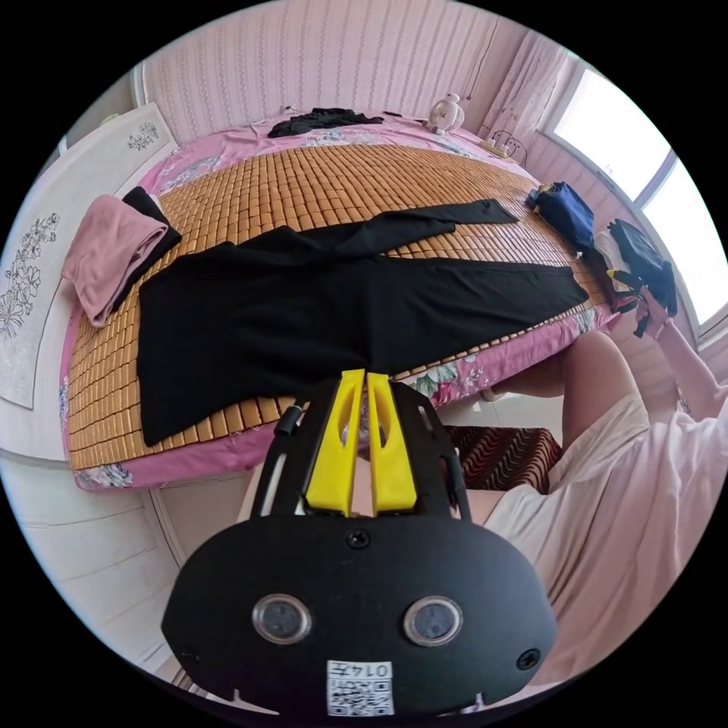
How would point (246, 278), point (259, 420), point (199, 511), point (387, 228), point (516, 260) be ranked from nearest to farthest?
point (259, 420)
point (246, 278)
point (387, 228)
point (516, 260)
point (199, 511)

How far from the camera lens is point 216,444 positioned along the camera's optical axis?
0.295 meters

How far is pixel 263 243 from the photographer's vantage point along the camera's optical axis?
38.0 centimetres

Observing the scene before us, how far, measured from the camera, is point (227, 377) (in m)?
0.313

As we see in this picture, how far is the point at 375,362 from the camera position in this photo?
1.102ft

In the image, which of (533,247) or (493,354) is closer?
(493,354)

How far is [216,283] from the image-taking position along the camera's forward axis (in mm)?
356

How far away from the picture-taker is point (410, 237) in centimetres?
44.2

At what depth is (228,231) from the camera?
1.374 feet

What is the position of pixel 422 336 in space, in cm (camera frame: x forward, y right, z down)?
(37.2, 10.2, -6.3)

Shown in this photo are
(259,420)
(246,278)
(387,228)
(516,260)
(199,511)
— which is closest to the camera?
(259,420)

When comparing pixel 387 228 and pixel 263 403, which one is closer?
pixel 263 403

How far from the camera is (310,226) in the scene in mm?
439

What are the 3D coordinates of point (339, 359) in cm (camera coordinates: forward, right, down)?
(33.2, -4.1, -1.8)

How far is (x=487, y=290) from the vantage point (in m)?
0.431

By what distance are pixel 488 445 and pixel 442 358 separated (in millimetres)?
360

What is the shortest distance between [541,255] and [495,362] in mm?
555

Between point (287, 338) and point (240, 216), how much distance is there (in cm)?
44.4

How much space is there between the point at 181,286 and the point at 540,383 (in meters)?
1.128

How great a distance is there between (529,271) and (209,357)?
84.4cm

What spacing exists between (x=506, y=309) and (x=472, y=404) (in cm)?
79.6

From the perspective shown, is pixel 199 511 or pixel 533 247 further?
pixel 199 511

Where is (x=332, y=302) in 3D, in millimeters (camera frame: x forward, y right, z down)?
(366, -59, -123)
